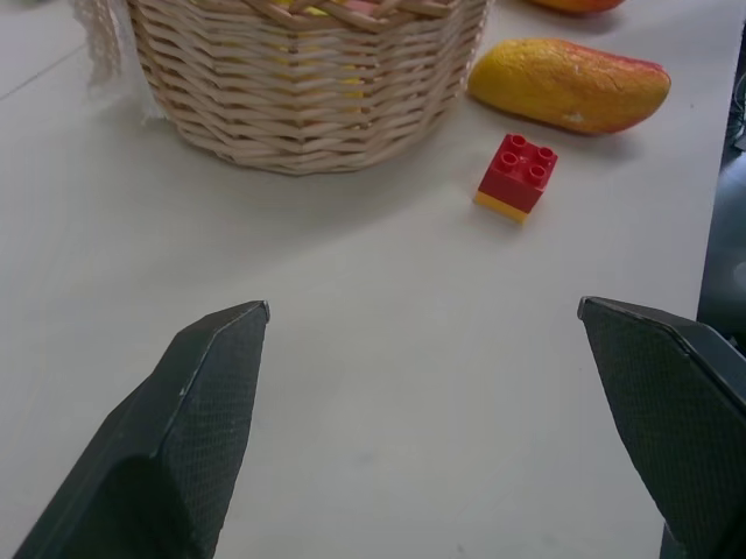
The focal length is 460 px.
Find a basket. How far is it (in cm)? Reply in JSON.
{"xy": [286, 86], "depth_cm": 20.7}
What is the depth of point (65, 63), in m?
0.294
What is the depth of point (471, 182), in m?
0.266
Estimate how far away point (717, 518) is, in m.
0.062
